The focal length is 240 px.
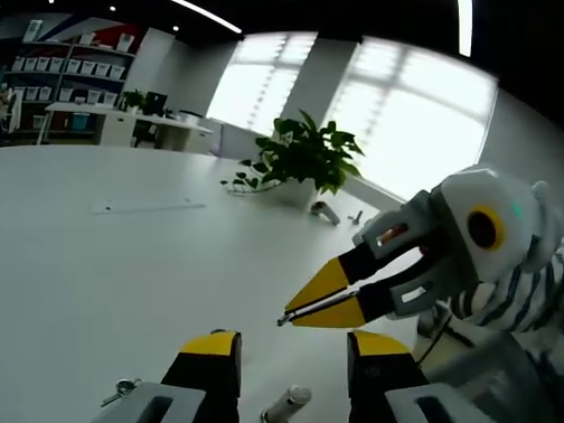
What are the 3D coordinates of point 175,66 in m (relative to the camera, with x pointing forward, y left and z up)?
(4.142, 2.361, 3.238)

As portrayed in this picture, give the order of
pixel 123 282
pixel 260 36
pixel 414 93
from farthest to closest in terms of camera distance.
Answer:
pixel 260 36, pixel 414 93, pixel 123 282

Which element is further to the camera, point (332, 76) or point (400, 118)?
point (332, 76)

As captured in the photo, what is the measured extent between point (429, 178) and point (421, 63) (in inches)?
53.58

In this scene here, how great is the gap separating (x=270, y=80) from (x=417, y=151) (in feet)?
7.56

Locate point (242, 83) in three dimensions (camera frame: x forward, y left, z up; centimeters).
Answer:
(345.2, 65.8, 210.7)

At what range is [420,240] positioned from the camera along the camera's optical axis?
14.5cm

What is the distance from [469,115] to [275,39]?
3.00 m

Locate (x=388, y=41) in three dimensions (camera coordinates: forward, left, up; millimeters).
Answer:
(2119, -1252, 2096)

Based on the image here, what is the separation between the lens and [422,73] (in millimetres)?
1956

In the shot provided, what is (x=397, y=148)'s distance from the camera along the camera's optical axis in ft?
7.22

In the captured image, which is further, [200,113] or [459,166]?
[200,113]

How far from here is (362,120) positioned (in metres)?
2.39

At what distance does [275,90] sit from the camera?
121.55 inches

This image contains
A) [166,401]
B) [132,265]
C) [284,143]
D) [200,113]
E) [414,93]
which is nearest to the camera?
[166,401]

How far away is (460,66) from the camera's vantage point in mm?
1675

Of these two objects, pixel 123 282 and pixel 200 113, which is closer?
pixel 123 282

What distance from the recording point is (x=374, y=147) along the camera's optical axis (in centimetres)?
233.6

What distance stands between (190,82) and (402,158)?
4.35 m

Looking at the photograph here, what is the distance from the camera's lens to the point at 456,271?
13.1 cm

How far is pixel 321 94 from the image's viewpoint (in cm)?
259.8

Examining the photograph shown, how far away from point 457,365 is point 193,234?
1.622 ft

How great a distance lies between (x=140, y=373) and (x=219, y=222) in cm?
39.8
